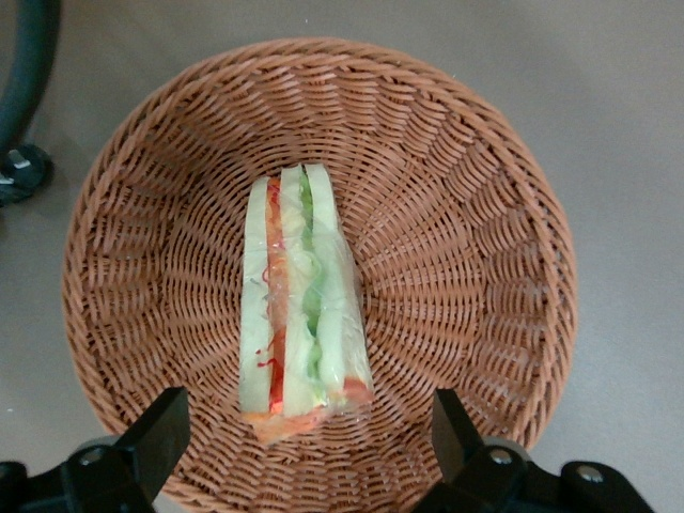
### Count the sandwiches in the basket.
One

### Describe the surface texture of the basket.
It has a ribbed, woven wicker texture.

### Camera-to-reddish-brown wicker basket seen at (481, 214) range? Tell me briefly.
Close to 25 cm.

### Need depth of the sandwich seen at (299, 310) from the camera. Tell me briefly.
It's roughly 18 cm from the lens.

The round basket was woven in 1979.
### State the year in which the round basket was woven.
1979

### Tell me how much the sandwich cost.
The photo doesn't show a price, so I can't tell what the sandwich cost.

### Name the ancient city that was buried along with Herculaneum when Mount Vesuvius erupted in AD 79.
Pompeii

